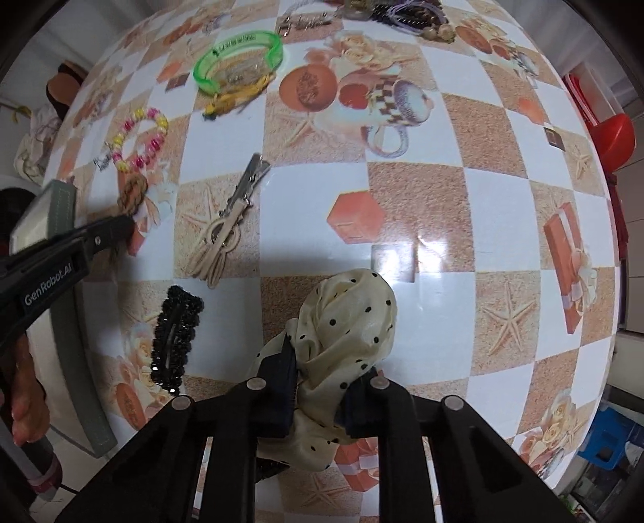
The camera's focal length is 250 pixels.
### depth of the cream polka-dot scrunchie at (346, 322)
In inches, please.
3.8 in.

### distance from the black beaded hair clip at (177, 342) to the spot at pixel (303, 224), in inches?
4.3 in.

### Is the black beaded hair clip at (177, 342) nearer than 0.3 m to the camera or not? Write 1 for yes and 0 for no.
1

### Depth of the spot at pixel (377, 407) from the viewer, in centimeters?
7.0 cm.

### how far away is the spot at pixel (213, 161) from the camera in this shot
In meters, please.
0.146 m.

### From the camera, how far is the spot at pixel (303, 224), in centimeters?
13.9 cm.

